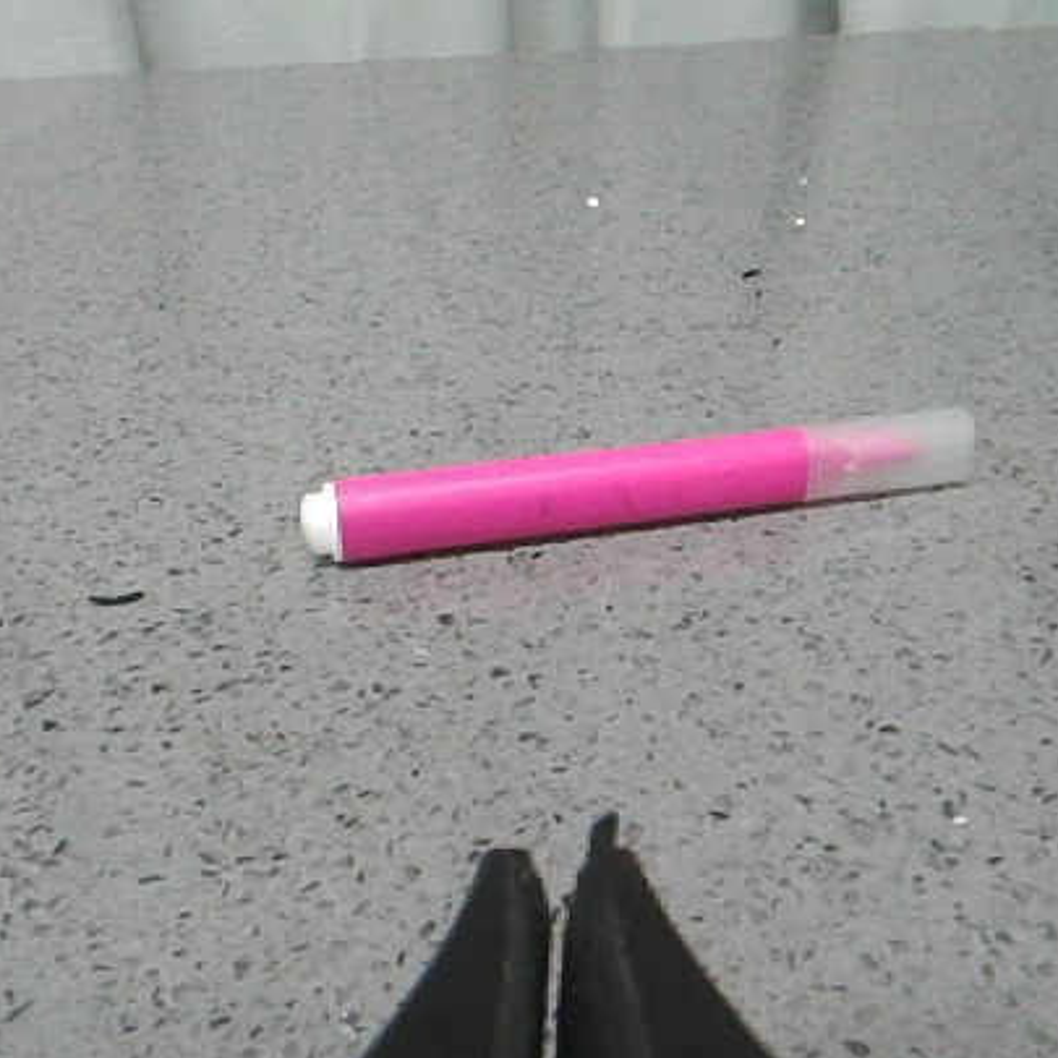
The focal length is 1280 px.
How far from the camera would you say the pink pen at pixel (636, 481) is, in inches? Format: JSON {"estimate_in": 9.6}
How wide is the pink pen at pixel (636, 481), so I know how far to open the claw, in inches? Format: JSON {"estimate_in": 0.6}
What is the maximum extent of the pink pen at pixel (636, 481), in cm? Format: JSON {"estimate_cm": 13.6}
